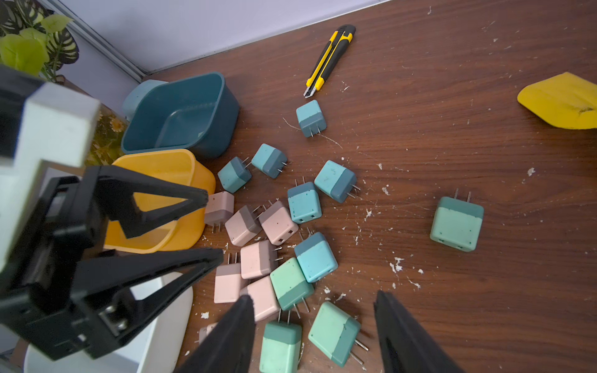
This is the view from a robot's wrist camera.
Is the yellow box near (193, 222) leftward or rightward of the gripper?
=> left
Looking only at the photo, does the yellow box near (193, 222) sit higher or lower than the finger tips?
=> higher
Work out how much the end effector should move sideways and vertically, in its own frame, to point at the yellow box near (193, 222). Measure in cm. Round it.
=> 19 centimeters to the left, 11 centimeters down
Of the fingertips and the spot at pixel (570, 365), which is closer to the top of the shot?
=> the fingertips
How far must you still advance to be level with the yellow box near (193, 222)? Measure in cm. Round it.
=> about 22 centimeters
